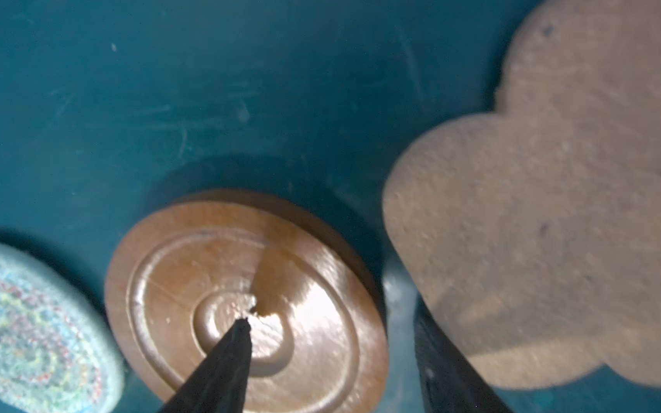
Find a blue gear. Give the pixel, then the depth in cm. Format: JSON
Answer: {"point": null, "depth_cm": null}
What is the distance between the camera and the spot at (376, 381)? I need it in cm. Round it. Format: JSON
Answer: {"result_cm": 10}
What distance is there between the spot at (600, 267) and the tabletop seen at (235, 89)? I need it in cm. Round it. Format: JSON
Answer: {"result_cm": 12}
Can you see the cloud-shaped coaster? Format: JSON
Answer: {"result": true}
